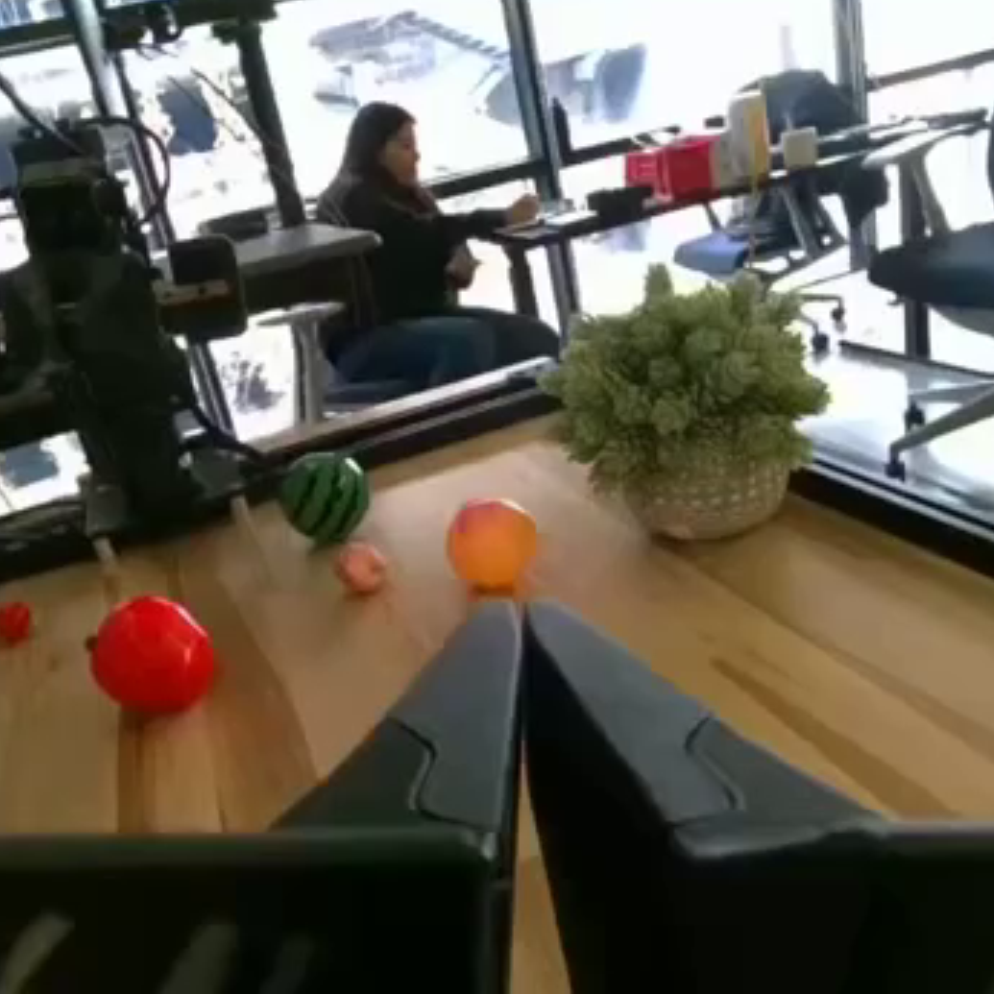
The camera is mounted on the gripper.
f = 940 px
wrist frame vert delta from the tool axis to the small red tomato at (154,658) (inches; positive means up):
-7.4
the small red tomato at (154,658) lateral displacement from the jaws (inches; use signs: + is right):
-5.9
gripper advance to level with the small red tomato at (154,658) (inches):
12.0
